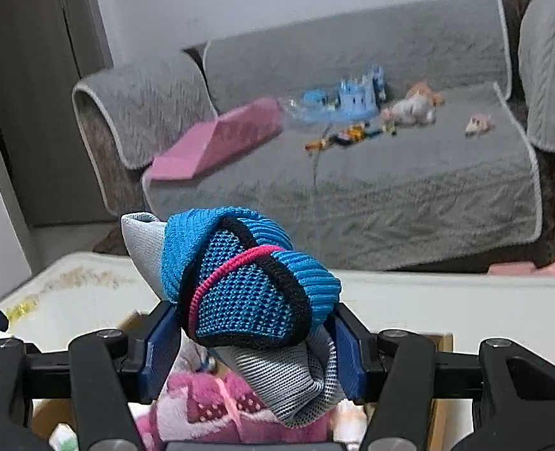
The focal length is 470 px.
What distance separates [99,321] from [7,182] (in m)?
1.312

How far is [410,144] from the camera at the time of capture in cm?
117.9

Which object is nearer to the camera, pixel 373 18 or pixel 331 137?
pixel 331 137

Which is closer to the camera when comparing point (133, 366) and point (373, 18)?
point (133, 366)

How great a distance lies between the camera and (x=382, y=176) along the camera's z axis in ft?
3.692

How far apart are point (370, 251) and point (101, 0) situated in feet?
5.707

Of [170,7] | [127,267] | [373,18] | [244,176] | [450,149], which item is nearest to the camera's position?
[127,267]

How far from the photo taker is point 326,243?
1.265 meters

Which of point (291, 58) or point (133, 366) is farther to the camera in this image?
point (291, 58)

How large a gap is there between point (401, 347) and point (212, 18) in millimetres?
1968

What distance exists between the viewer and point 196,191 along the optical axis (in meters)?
1.363

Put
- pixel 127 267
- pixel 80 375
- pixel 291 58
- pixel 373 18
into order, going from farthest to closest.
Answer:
pixel 291 58 > pixel 373 18 > pixel 127 267 > pixel 80 375

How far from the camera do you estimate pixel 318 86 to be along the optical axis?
1.633m

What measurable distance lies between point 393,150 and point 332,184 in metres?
0.187

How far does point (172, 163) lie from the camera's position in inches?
55.62

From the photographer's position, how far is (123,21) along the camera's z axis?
197.5 cm

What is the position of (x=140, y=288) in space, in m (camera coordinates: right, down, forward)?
(-0.189, 0.088, 0.632)

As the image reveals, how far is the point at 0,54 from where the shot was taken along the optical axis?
2107 mm

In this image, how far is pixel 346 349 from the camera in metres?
0.111

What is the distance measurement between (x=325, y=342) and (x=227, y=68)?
178.7 cm

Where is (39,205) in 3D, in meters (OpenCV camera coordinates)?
(-1.402, -0.110, 2.523)

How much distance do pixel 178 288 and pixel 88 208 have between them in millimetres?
2477

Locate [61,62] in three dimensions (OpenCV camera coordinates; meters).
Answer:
(-1.050, -0.791, 2.029)
